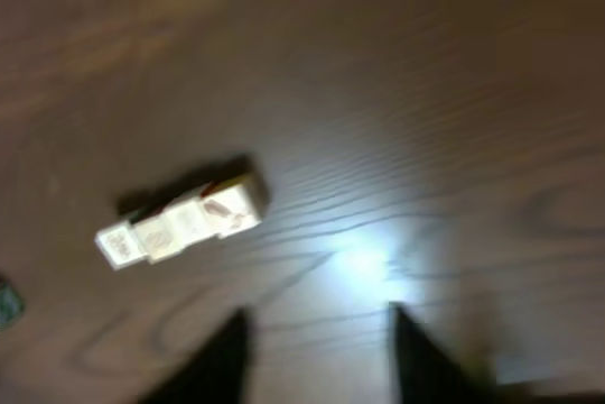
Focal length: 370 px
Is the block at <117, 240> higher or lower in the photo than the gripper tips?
higher
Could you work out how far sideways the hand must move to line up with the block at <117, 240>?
left by 14.2cm
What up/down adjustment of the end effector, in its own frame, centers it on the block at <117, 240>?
down by 6.3cm
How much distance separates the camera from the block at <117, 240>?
about 26.0cm
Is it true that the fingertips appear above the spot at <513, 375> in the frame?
yes
